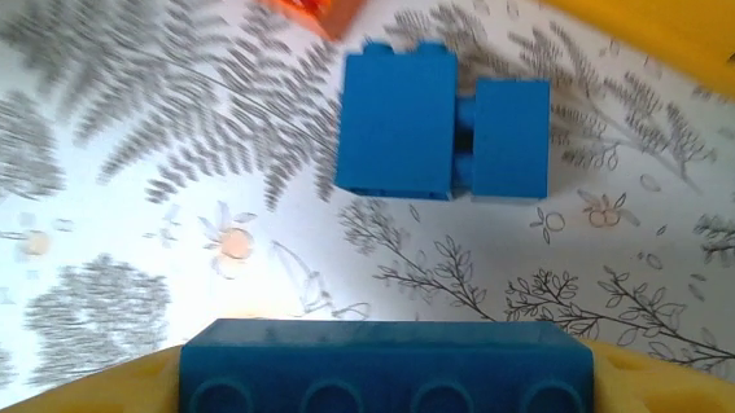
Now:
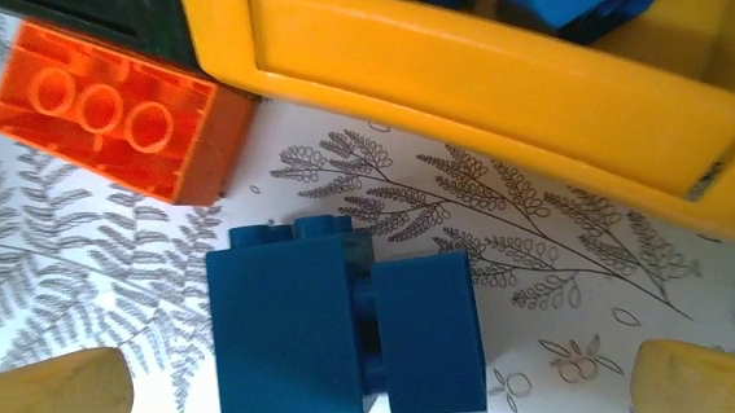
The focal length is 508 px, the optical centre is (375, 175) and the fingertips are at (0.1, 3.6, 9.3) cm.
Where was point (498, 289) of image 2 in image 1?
[553, 147]
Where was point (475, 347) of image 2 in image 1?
[547, 150]
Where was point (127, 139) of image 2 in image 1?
out of view
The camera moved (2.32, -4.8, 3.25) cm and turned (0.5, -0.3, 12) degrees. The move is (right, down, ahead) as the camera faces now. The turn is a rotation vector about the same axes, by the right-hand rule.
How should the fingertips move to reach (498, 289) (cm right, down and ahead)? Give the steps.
Same point in image 1: (553, 147)
Lens distortion: small
Corrected for the turn = (553, 147) rotated by (-0.5, 0.3, -12) degrees = (547, 115)
Shift in y = 115 - 289 = -174 px
Pixels from centre = 115 - 175 = -60 px
Depth = (focal length × move down - pixels from centre × move ahead) / shift = (508 × (-4.8) - (-60) × 3.25) / (-174) = (-2438.4 - (-195)) / (-174) = -2243.4 / (-174) = 12.9 cm
Right of the camera = (x - centre x) × depth / focal length = (498 - 375) × 12.9 / 508 = 3.1 cm
Down from the camera = (y - centre y) × depth / focal length = (289 - 175) × 12.9 / 508 = 2.9 cm
Offset = (right, down, depth) - fingertips = (3.1, 2.9, 12.9) - (0.1, 3.6, 9.3) = (3.0, -0.7, 3.6) cm
Between the fingers? no
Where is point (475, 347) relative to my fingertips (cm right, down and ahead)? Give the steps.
Same point in image 1: (547, 150)
Lens distortion: small
Corrected for the turn = (547, 150) rotated by (-0.5, 0.3, -12) degrees = (541, 119)
Shift in y = 119 - 347 = -228 px
Pixels from centre = 119 - 175 = -56 px
Depth = (focal length × move down - pixels from centre × move ahead) / shift = (508 × (-4.8) - (-56) × 3.25) / (-228) = (-2438.4 - (-182)) / (-228) = -2256.4 / (-228) = 9.9 cm
Right of the camera = (x - centre x) × depth / focal length = (475 - 375) × 9.9 / 508 = 1.9 cm
Down from the camera = (y - centre y) × depth / focal length = (347 - 175) × 9.9 / 508 = 3.4 cm
Offset = (right, down, depth) - fingertips = (1.9, 3.4, 9.9) - (0.1, 3.6, 9.3) = (1.8, -0.2, 0.6) cm
Between the fingers? maybe
